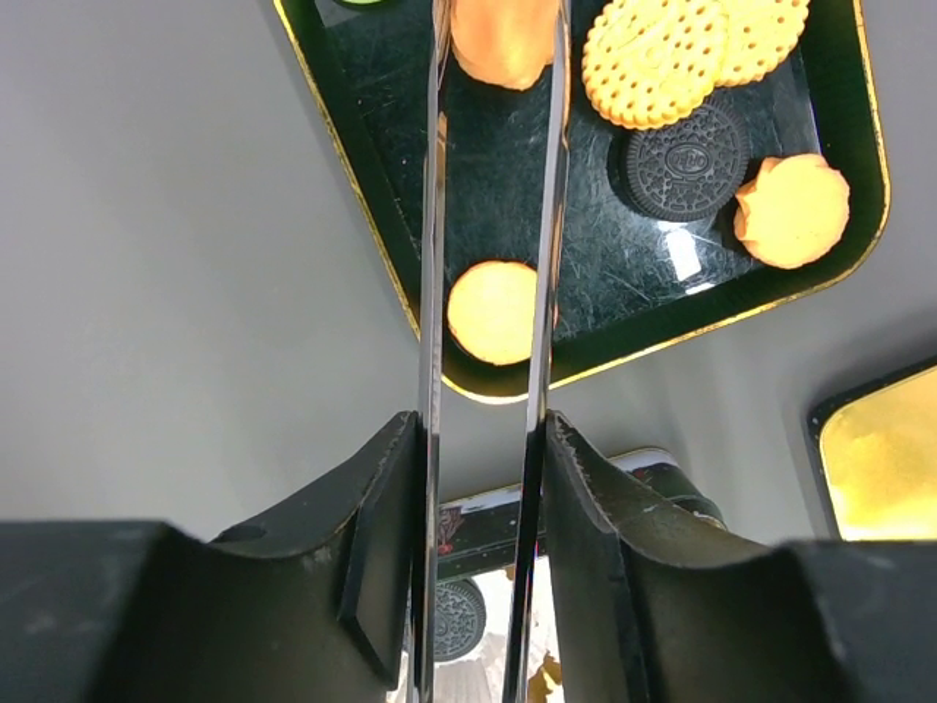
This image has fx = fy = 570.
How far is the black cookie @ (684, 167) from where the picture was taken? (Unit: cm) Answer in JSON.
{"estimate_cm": 21}
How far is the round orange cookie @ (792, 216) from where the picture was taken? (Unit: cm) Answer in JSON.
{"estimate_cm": 21}
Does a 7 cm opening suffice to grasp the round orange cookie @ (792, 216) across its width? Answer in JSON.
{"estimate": true}
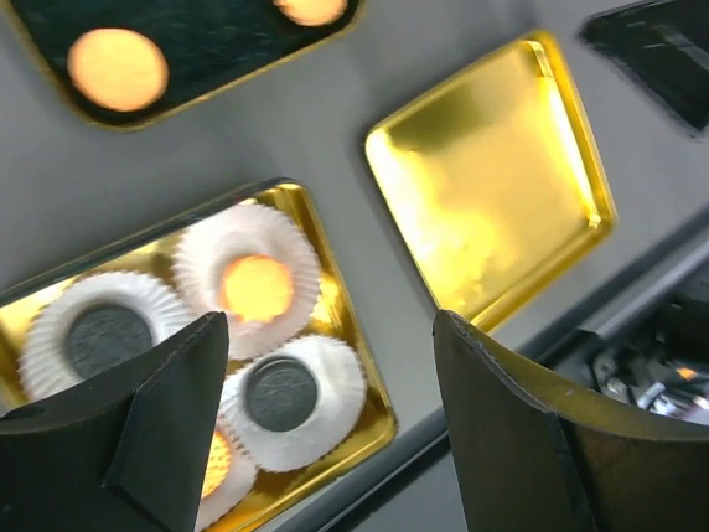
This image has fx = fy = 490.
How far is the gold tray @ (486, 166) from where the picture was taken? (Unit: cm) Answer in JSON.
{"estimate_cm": 36}
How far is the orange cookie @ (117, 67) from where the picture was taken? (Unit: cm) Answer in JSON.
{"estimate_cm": 25}
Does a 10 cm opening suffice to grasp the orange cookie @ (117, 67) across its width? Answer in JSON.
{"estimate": true}
